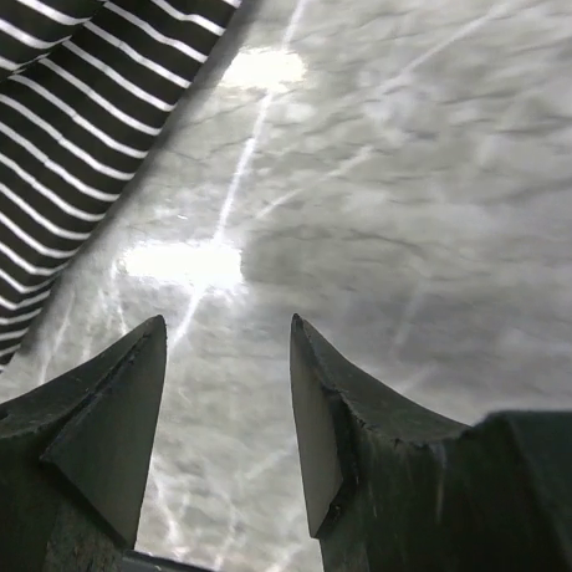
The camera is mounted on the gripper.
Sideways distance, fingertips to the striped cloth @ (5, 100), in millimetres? left by 83
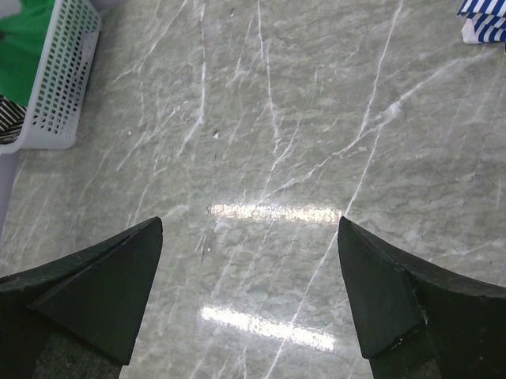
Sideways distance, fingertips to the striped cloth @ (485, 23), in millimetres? right by 217
